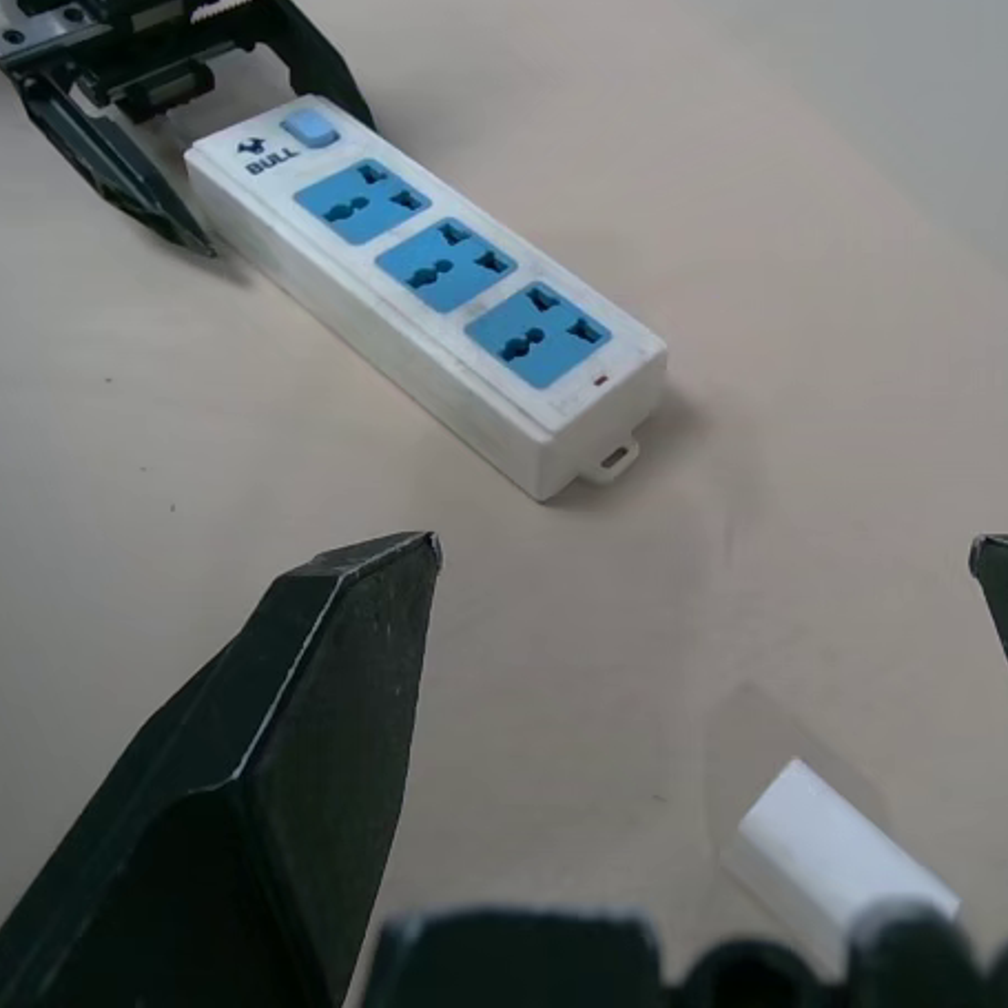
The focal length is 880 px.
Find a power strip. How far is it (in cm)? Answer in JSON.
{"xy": [512, 353], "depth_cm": 25.8}
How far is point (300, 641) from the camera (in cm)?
6.8
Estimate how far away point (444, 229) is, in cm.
27.8
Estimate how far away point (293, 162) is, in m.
0.29
